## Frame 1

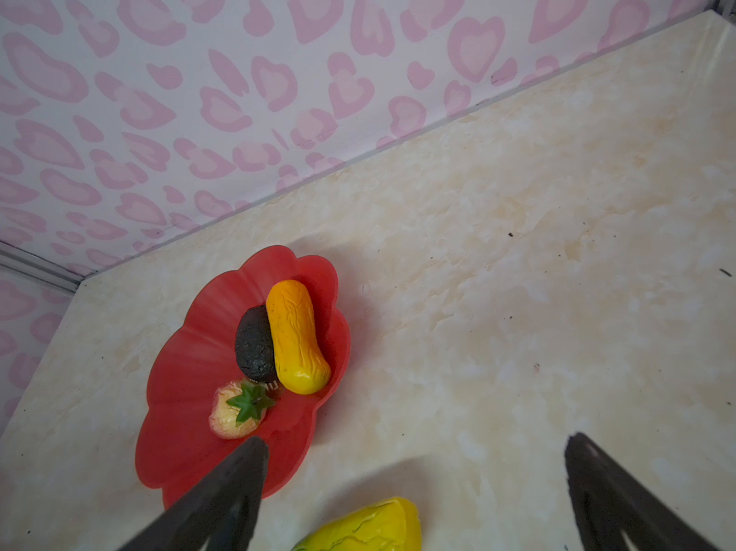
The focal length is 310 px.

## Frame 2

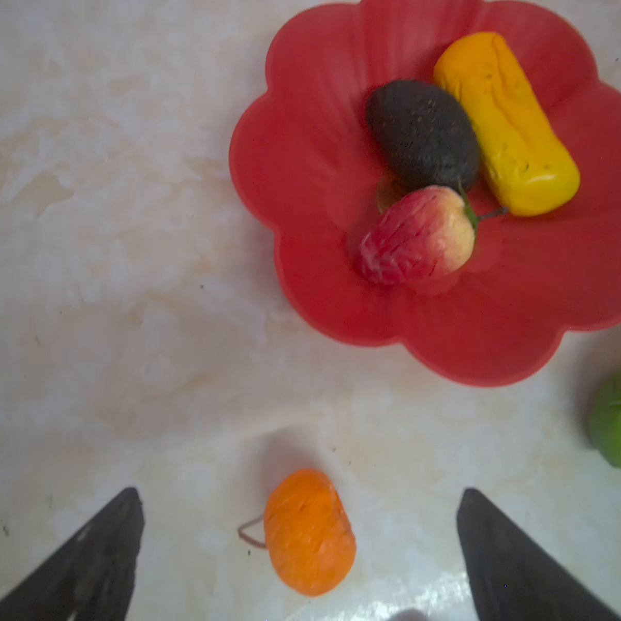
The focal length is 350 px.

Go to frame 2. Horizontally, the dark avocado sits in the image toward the right.
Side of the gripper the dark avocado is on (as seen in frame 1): left
